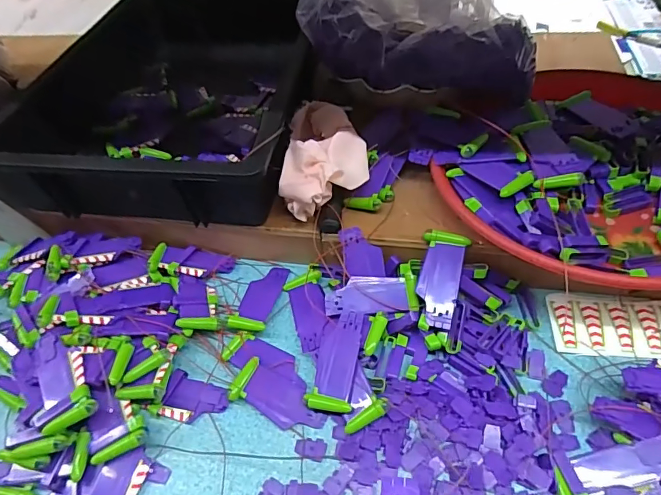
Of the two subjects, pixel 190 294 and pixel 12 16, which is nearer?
pixel 190 294

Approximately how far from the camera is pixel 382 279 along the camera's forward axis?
0.429m

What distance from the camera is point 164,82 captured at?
2.107ft

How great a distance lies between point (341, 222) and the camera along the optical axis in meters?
0.443

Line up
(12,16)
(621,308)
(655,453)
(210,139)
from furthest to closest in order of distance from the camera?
(12,16) → (210,139) → (621,308) → (655,453)

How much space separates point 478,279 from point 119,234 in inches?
15.70

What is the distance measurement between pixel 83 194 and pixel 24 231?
134 millimetres

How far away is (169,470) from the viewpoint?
377mm

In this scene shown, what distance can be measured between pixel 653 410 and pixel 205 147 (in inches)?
20.20

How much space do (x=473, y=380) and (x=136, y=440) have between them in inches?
11.50

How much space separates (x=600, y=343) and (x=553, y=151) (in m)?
0.189

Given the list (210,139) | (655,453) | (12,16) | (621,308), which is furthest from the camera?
(12,16)

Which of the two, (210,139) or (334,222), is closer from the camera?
(334,222)

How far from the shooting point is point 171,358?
415mm

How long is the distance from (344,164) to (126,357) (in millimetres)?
269

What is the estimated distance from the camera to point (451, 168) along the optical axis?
0.447m

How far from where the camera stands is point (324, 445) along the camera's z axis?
37.7 cm

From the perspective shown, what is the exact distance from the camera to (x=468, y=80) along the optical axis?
460mm

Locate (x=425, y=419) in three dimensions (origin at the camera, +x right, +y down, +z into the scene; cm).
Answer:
(8.1, 14.7, 37.5)

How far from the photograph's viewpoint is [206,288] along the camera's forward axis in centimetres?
48.0

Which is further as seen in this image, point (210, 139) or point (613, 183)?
point (210, 139)

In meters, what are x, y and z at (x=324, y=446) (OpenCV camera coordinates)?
(-0.005, 0.170, 0.376)

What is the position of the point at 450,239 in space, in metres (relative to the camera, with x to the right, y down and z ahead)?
(0.114, -0.007, 0.417)
